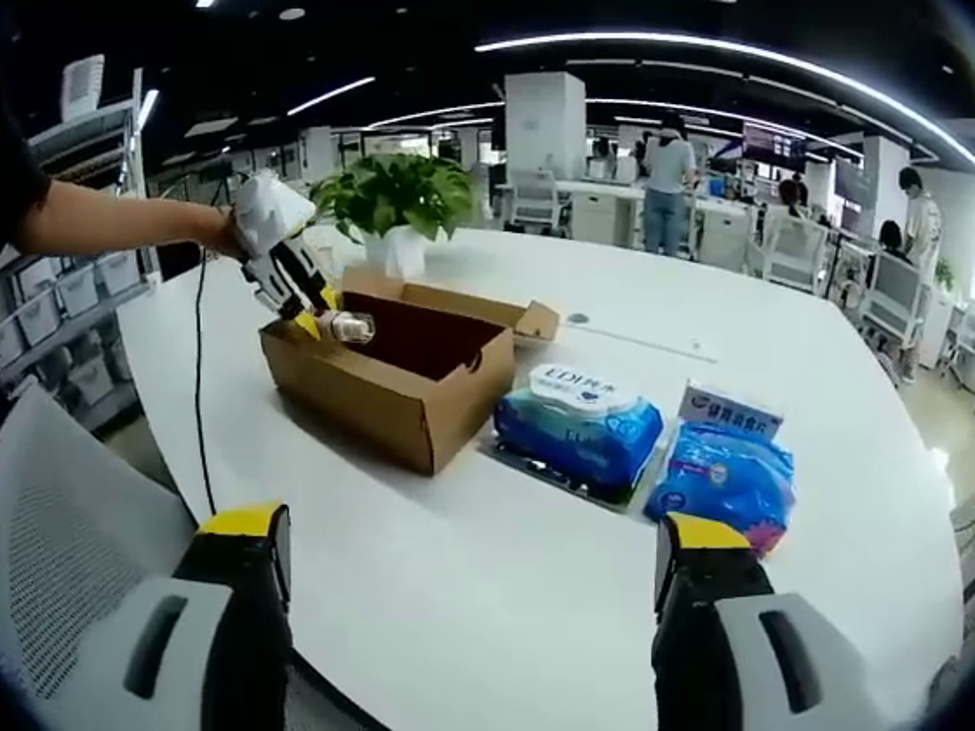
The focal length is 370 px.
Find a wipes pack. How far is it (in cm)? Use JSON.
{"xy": [573, 422], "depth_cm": 30.4}
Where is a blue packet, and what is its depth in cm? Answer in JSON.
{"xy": [725, 474], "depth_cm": 23.1}
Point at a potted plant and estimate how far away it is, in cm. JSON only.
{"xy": [399, 199], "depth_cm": 73.5}
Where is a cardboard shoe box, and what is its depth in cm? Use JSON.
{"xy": [462, 347], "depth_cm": 44.0}
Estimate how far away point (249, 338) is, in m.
0.61
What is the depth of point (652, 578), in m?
0.21
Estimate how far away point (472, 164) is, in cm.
542.0
